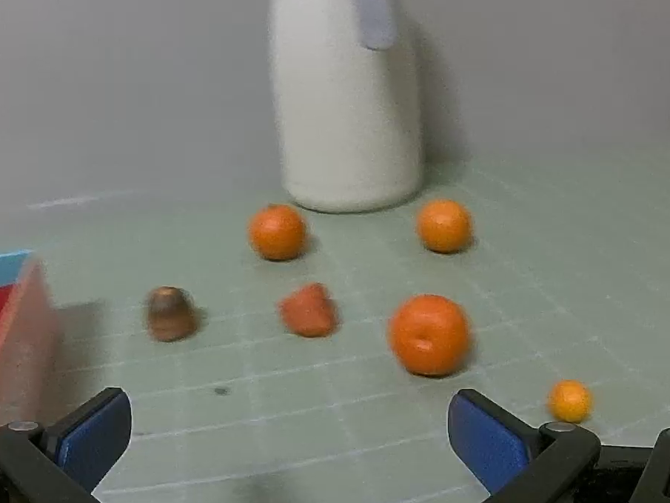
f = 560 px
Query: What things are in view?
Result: Orange fruits, a white jug, a brown object, a reddish lump, part of a box-like container, gripper fingers
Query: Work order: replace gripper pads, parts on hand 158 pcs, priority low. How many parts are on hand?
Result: There are 158 pcs on hand.
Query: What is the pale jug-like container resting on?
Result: The greenish surface with pale lines
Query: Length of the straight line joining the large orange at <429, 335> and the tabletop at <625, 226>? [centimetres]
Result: 26.0 centimetres.
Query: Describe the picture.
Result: Two blue-padded gripper fingers reach over a greenish surface scattered with round orange fruits and other small objects, with a white jug-like container at the back.
